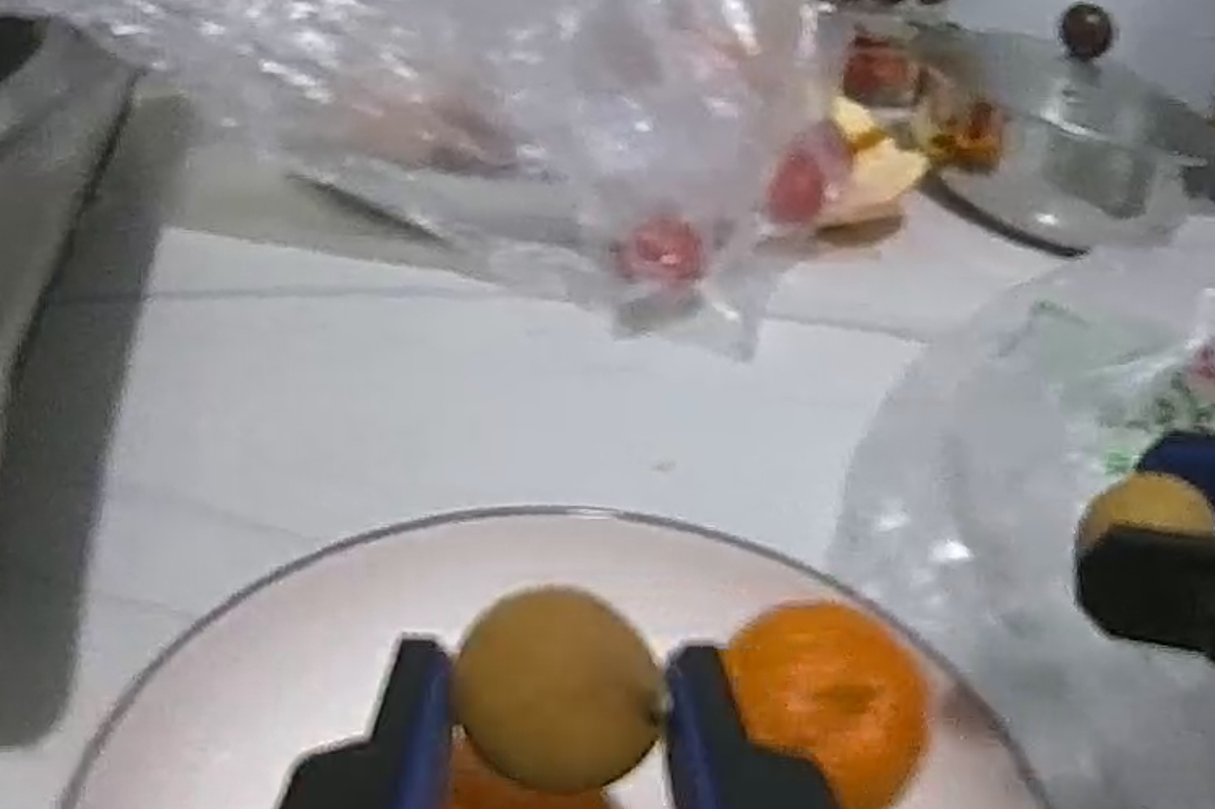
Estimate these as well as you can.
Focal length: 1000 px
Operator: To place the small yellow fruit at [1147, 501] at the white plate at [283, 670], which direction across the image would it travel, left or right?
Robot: left
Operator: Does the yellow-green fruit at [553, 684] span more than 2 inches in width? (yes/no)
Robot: no
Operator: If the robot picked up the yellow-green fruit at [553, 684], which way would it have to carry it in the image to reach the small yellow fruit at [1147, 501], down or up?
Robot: up
